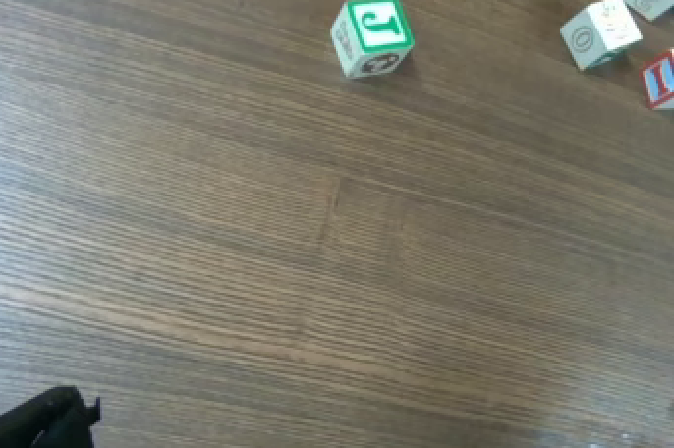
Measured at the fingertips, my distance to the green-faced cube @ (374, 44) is 24.8 centimeters.
